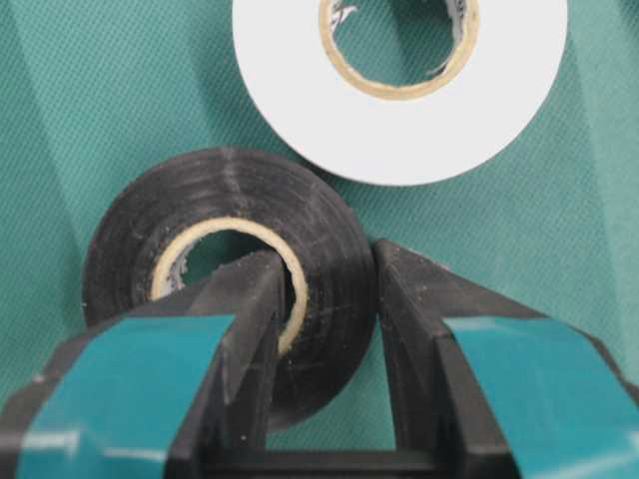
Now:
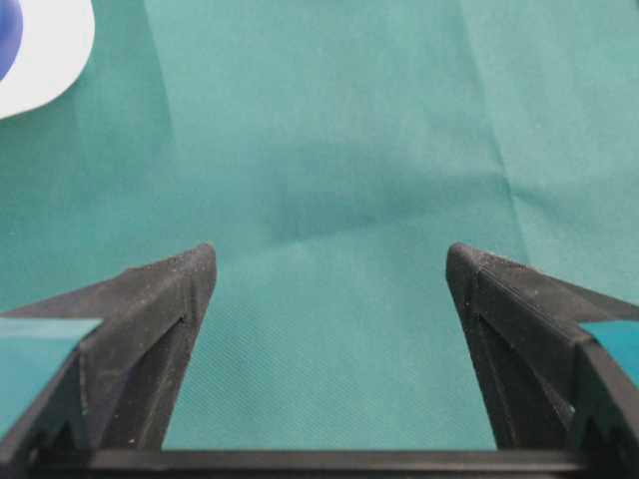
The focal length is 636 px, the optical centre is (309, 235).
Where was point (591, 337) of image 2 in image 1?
on the gripper
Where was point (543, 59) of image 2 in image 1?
out of view
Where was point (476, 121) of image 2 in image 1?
out of view
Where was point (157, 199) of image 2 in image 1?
out of view
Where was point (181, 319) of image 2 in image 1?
on the gripper
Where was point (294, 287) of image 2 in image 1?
out of view
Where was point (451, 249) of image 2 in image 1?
moved
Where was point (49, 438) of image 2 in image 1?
on the gripper
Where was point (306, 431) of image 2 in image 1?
out of view
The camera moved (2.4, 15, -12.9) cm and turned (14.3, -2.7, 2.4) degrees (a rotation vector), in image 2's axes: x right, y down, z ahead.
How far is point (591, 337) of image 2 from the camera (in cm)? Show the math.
Match in image 1: it moves with the camera, so can't triangulate
Depth by eye ≈ 9.7 cm
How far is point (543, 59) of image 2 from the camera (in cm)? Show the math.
Match in image 1: out of view, so can't triangulate
Depth by eye ≈ 26.9 cm
